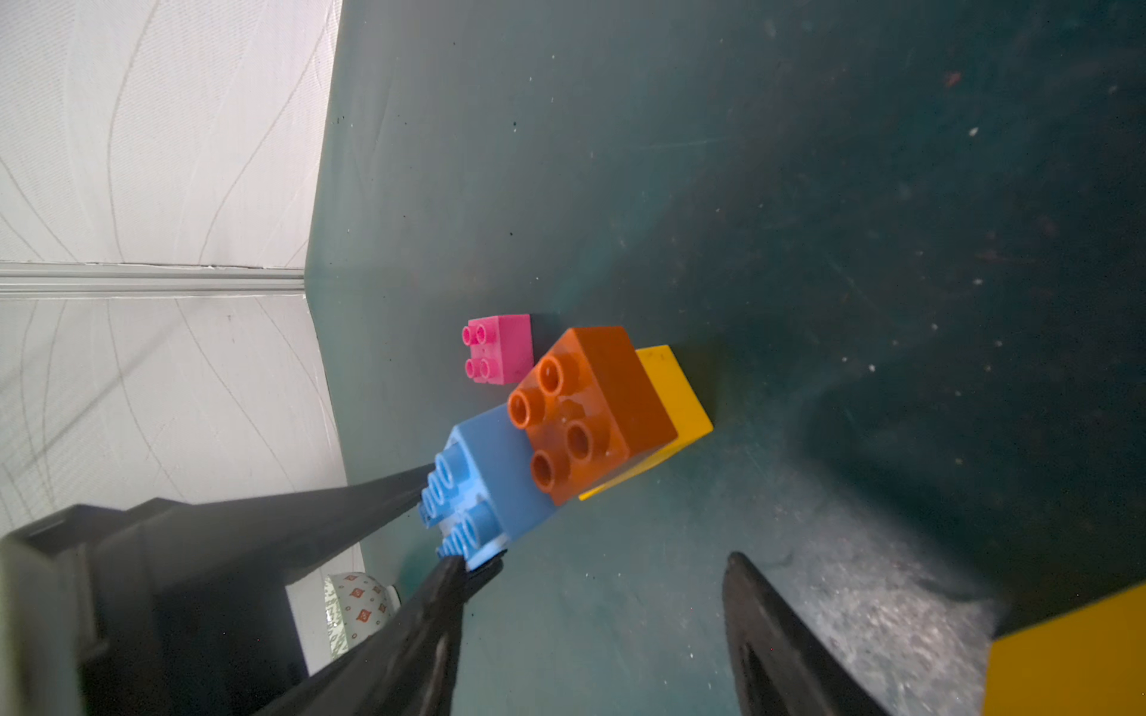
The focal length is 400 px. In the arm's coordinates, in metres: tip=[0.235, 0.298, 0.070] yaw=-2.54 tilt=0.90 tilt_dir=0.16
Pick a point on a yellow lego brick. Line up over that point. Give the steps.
Yellow lego brick: pixel (670, 383)
Going straight down, the gripper lands at: (722, 498)
Offset right in the picture ≈ -0.015 m
Offset up in the picture ≈ 0.035 m
Picture right, in the arm's axes = (cos(yaw), sin(yaw)) = (cos(-2.54), sin(-2.54)) = (-0.824, -0.566)
Picture up, in the arm's axes = (-sin(yaw), cos(yaw)) = (0.566, -0.824)
Move = offset right · picture right + offset up · picture up = -0.015 · (-0.824, -0.566) + 0.035 · (0.566, -0.824) = (0.032, -0.020) m
Target = tip + move = (0.235, 0.298) + (0.032, -0.020) = (0.267, 0.278) m
Distance to move = √(0.032² + (-0.020)²) = 0.038 m
Lined up already (within 0.02 m)? 0.038 ≥ 0.02, so no
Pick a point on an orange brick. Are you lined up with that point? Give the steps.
Orange brick: pixel (587, 409)
Going straight down, the gripper lands at: (722, 498)
Offset right in the picture ≈ -0.002 m
Offset up in the picture ≈ 0.038 m
Picture right, in the arm's axes = (cos(yaw), sin(yaw)) = (cos(-2.54), sin(-2.54)) = (-0.824, -0.566)
Picture up, in the arm's axes = (-sin(yaw), cos(yaw)) = (0.566, -0.824)
Move = offset right · picture right + offset up · picture up = -0.002 · (-0.824, -0.566) + 0.038 · (0.566, -0.824) = (0.023, -0.030) m
Target = tip + move = (0.235, 0.298) + (0.023, -0.030) = (0.258, 0.268) m
Distance to move = √(0.023² + (-0.030)²) = 0.038 m
Lined up (within 0.02 m)? 0.038 ≥ 0.02, so no
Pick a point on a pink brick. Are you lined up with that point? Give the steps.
Pink brick: pixel (499, 336)
Going straight down, the gripper lands at: (722, 498)
Offset right in the picture ≈ -0.110 m
Offset up in the picture ≈ 0.044 m
Picture right, in the arm's axes = (cos(yaw), sin(yaw)) = (cos(-2.54), sin(-2.54)) = (-0.824, -0.566)
Picture up, in the arm's axes = (-sin(yaw), cos(yaw)) = (0.566, -0.824)
Move = offset right · picture right + offset up · picture up = -0.110 · (-0.824, -0.566) + 0.044 · (0.566, -0.824) = (0.116, 0.026) m
Target = tip + move = (0.235, 0.298) + (0.116, 0.026) = (0.351, 0.324) m
Distance to move = √(0.116² + 0.026²) = 0.119 m
Lined up (within 0.02 m)? 0.119 ≥ 0.02, so no
